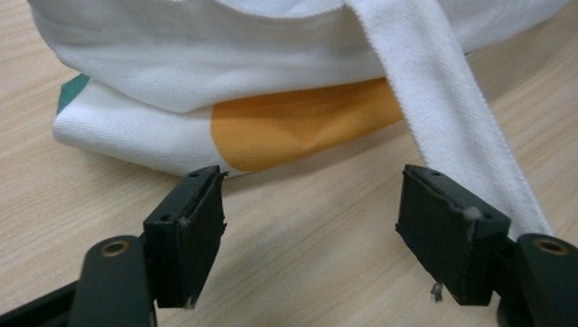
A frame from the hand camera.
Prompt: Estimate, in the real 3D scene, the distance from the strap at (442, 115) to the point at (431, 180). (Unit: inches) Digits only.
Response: 1.1

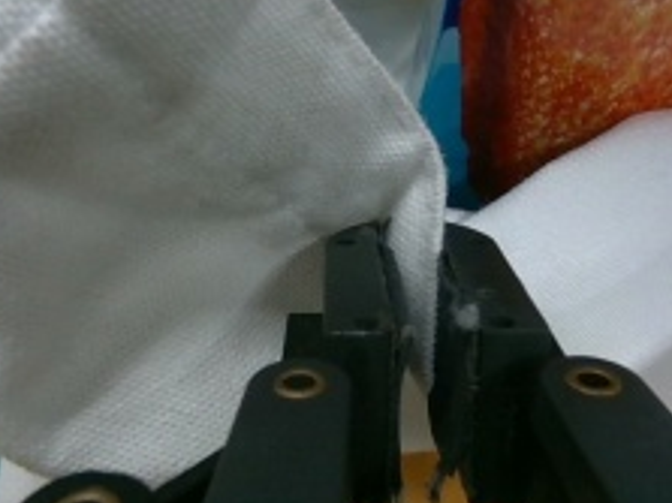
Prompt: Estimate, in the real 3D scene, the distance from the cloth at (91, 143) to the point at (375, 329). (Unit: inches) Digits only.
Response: 1.6

